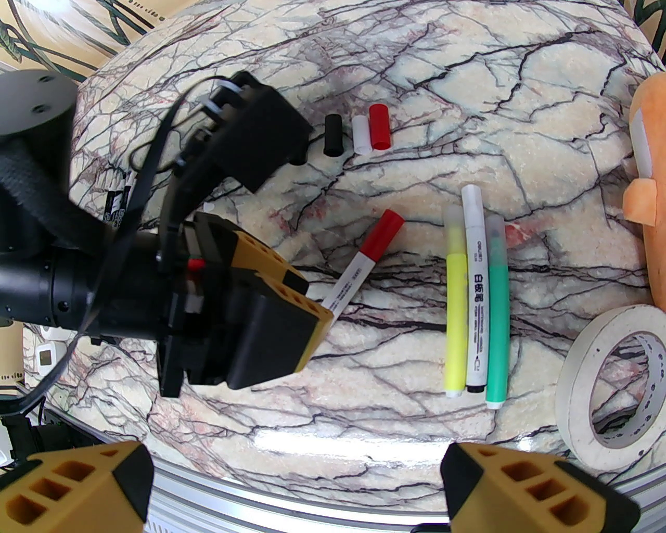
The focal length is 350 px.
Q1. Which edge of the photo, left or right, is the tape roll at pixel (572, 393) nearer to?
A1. right

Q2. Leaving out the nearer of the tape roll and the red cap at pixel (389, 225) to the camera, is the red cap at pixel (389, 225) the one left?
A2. yes

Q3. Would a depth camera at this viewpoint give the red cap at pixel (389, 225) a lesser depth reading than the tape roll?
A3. no

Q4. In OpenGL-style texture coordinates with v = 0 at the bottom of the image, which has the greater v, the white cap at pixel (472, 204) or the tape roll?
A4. the white cap

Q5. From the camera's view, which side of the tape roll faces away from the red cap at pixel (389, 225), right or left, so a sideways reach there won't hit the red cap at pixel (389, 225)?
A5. right

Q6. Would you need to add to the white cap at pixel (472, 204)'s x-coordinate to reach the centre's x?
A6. no

